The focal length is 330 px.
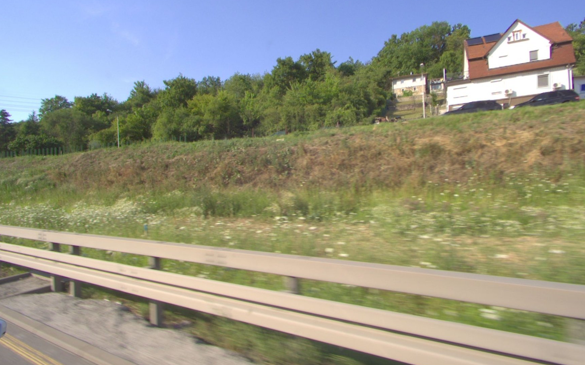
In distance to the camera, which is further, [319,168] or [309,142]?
[309,142]

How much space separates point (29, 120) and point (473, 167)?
86619mm

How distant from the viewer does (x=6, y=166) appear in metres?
38.3

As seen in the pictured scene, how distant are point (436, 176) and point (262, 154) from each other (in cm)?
1084

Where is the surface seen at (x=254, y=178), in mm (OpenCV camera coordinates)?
(-2428, -266, 21138)

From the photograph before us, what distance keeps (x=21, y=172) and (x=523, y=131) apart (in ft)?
141

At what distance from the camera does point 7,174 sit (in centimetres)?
3392

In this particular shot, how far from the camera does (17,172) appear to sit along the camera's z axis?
33783 mm

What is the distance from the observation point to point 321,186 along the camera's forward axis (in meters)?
18.3

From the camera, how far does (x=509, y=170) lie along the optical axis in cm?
1647

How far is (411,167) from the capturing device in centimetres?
1816

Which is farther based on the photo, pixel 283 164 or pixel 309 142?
pixel 309 142

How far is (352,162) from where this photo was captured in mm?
19995

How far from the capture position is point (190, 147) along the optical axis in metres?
29.3

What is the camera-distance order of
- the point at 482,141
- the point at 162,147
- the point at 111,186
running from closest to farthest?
1. the point at 482,141
2. the point at 111,186
3. the point at 162,147

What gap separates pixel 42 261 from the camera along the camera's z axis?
5050mm

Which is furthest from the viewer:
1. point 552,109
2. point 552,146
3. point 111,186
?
point 111,186

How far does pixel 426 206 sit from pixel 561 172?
753 cm

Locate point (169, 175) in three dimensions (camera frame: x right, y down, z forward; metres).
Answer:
(-9.22, -0.48, 25.04)

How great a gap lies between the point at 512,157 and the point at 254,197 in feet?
44.0

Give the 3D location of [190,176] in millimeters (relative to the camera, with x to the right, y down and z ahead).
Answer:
(-7308, -373, 23830)

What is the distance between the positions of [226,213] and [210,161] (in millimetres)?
8207

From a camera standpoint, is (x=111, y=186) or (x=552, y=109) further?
(x=111, y=186)
